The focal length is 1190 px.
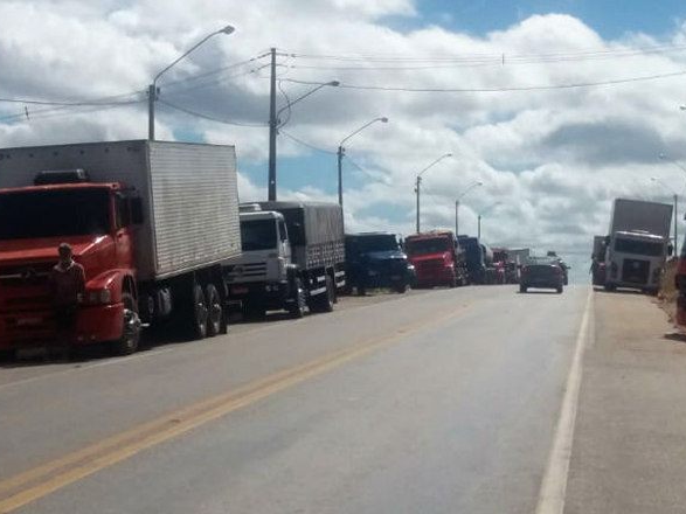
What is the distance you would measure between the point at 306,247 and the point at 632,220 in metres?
26.4

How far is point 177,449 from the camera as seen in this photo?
10.7 meters

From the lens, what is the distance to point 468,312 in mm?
34173

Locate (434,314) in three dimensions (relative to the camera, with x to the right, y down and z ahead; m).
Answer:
(2.51, 1.59, 32.70)

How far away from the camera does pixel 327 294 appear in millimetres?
37085

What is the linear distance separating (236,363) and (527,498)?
33.9 ft

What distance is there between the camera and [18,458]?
10.3m

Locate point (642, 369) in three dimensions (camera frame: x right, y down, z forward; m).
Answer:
(4.76, 1.80, 18.83)

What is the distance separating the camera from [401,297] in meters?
48.2

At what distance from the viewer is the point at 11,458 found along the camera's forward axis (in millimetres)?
10338

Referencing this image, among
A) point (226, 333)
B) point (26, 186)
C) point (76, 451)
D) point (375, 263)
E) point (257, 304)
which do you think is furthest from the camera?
point (375, 263)

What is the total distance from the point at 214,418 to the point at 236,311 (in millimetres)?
21166

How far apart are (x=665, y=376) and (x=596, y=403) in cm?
398

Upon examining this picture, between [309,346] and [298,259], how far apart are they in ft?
41.6

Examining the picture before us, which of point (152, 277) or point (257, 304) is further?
point (257, 304)

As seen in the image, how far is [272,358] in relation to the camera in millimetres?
19533

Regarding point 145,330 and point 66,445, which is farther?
point 145,330

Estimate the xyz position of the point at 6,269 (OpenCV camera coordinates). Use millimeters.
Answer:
(-5680, 207, 20221)

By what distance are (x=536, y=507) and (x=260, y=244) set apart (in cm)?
2369

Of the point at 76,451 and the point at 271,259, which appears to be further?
the point at 271,259

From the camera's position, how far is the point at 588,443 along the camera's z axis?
11.3 metres

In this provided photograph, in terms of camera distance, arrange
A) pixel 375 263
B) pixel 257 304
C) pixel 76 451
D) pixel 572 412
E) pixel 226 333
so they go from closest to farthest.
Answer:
pixel 76 451 < pixel 572 412 < pixel 226 333 < pixel 257 304 < pixel 375 263

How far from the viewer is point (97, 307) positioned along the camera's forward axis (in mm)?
20247
